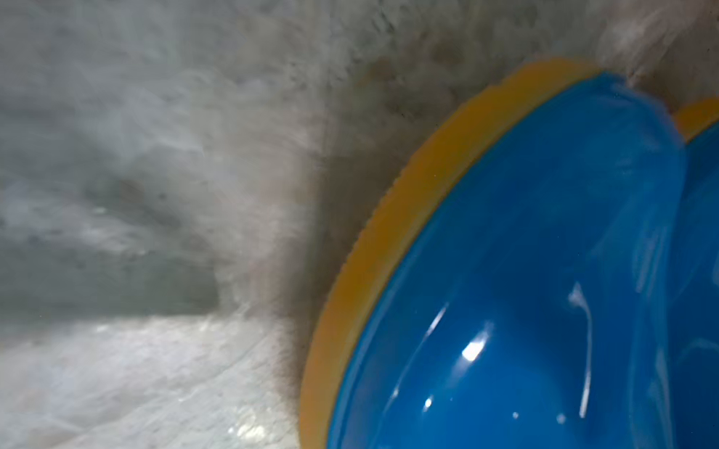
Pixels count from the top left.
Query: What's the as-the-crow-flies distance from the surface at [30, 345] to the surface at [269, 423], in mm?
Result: Around 57 millimeters
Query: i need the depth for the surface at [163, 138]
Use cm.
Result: Around 9.0 centimeters
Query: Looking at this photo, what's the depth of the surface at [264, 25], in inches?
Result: Around 3.5 inches
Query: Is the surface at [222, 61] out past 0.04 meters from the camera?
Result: Yep
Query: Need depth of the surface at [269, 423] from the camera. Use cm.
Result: Around 13.4 centimeters
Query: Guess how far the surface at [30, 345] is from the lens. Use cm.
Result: Around 9.8 centimeters
